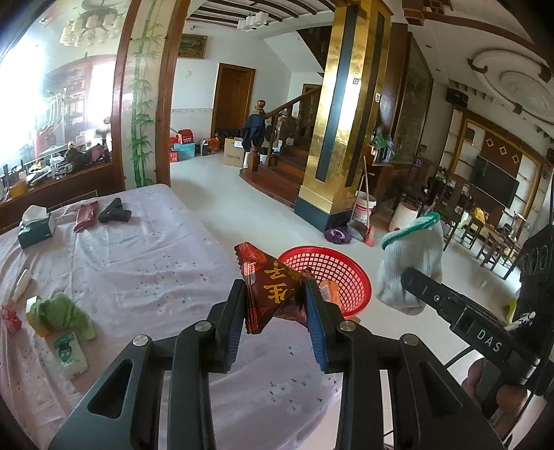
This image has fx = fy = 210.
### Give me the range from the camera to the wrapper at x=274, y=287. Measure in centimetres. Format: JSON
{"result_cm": 10.5}

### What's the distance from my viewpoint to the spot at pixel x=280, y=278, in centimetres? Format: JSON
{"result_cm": 11.0}

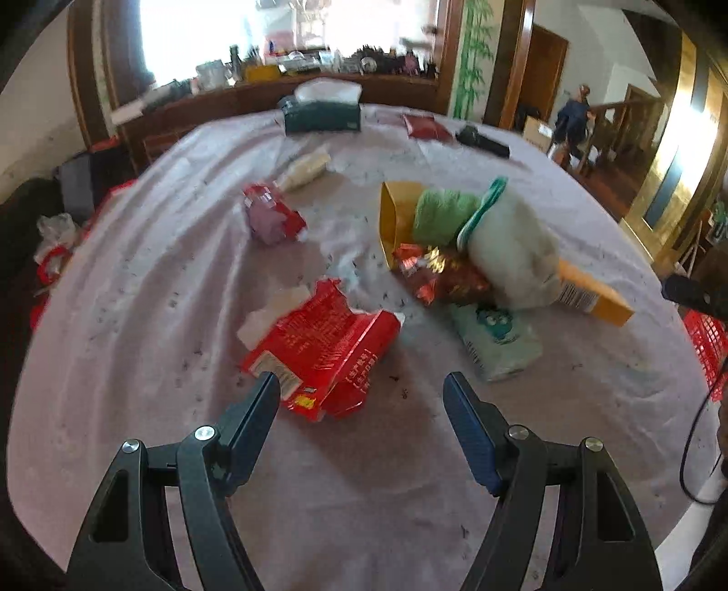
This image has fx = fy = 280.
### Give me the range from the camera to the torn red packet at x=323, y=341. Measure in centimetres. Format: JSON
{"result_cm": 17.8}

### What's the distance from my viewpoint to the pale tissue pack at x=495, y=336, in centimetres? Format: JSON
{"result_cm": 17.4}

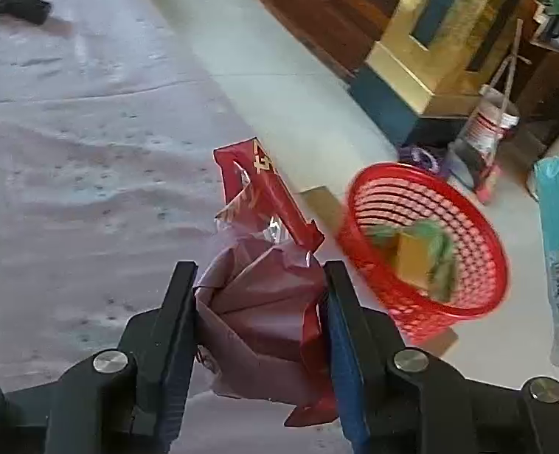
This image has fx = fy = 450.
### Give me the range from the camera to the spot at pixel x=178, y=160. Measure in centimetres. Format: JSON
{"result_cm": 43.2}

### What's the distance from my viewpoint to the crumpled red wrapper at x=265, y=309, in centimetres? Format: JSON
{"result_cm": 11.3}

